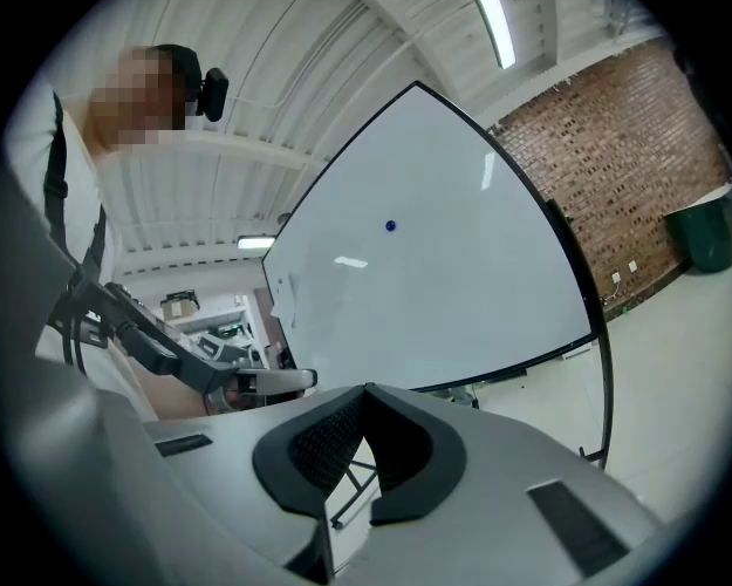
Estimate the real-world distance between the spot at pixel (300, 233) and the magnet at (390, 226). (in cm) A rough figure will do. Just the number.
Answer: 49
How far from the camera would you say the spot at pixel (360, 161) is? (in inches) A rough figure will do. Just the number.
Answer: 22
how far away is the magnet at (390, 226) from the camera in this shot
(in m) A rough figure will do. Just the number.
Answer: 0.52
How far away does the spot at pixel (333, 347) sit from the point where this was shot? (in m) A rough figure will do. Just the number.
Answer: 0.74
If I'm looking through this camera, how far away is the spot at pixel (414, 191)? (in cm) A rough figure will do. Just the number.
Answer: 46
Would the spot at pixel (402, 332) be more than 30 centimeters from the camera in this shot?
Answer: yes
